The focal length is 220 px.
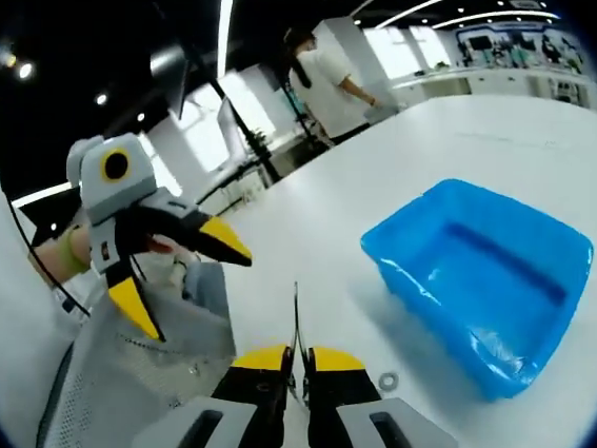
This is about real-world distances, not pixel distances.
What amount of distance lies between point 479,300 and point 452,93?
3.566 m

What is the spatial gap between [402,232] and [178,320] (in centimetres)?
25.7

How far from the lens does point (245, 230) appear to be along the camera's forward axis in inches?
20.03

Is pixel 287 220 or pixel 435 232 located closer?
pixel 435 232

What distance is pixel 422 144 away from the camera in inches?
16.54

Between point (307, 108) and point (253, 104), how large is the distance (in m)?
2.592

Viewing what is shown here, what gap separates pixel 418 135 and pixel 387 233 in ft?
1.457

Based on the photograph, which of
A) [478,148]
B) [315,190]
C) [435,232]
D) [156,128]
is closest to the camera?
[435,232]

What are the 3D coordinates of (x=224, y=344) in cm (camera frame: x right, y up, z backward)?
(-9.0, -14.5, -23.2)

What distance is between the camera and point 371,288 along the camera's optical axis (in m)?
0.200

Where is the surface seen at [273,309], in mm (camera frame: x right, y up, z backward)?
(-29, -98, -243)

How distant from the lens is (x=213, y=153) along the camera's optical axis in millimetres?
3750

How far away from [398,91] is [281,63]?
2.118 metres

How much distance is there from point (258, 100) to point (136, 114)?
89.33 inches

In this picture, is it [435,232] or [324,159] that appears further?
[324,159]

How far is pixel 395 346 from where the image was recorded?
0.139 m

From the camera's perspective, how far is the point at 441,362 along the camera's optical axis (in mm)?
107

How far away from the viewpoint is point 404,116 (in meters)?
0.728

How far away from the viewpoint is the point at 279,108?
12.694 ft

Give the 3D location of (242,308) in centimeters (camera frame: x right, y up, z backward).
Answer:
(-7.4, -11.0, -27.2)

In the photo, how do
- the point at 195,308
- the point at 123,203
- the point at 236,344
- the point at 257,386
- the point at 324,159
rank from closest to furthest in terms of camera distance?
the point at 257,386 < the point at 123,203 < the point at 236,344 < the point at 195,308 < the point at 324,159

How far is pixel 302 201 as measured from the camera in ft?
1.552
